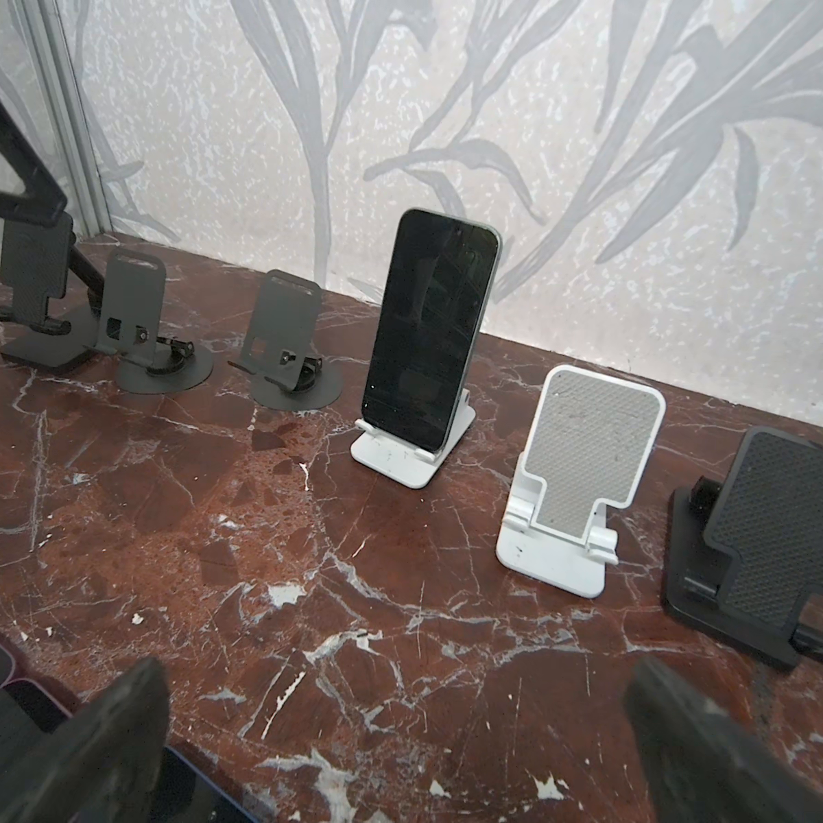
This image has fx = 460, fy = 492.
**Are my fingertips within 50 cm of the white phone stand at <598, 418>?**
Yes.

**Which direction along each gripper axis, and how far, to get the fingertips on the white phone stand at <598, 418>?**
11.7 cm right, 3.5 cm down, 17.9 cm forward.

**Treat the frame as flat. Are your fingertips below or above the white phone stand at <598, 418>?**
Below.

